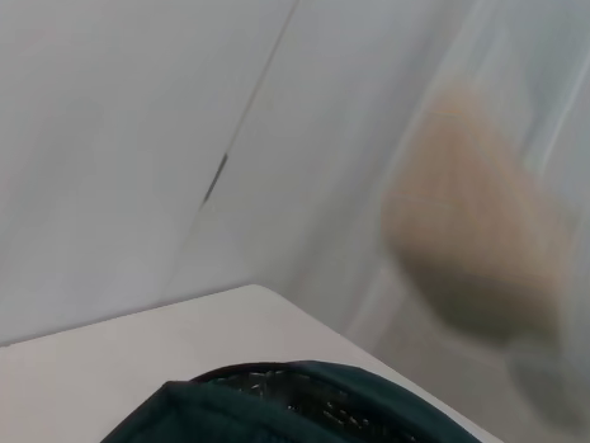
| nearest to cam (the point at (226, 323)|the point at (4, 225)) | point at (4, 225) |
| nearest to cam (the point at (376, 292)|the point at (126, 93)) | point at (126, 93) |
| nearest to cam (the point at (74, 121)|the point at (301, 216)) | point at (74, 121) |
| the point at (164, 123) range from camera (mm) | 515 |
